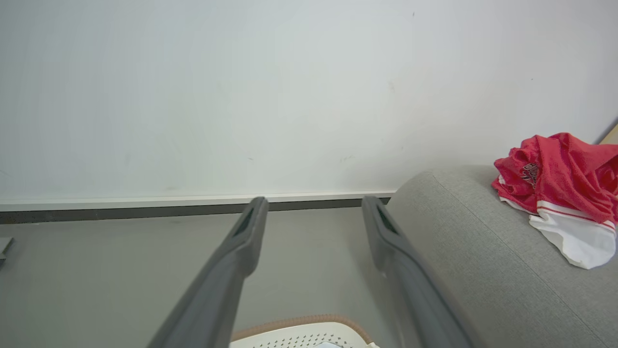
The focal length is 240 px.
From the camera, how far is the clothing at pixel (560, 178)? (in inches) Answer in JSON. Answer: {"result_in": 14.6}
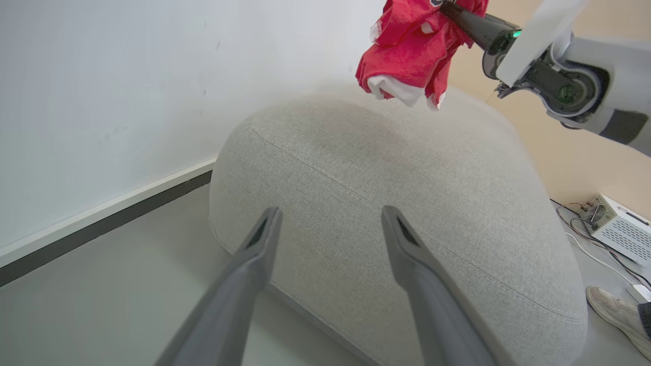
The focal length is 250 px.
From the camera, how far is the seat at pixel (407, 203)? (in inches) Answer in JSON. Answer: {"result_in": 12.0}
